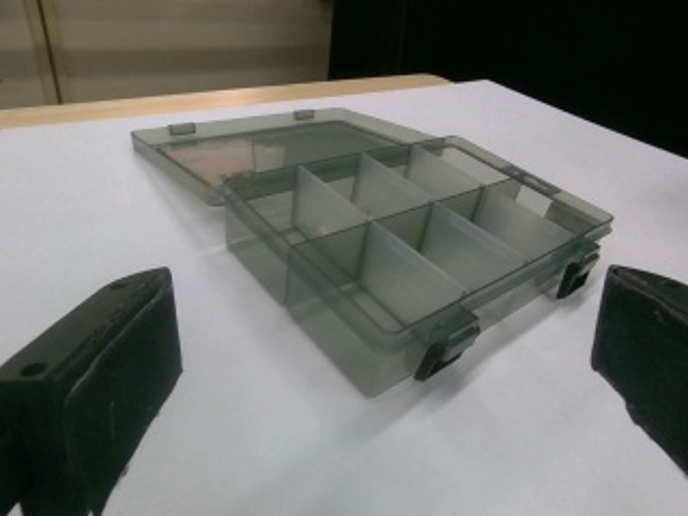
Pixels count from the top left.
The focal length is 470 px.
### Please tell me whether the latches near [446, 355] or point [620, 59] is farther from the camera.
point [620, 59]

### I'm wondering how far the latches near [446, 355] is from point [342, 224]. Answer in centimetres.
9.1

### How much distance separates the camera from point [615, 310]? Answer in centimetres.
8.6

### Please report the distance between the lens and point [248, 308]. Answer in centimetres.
22.9

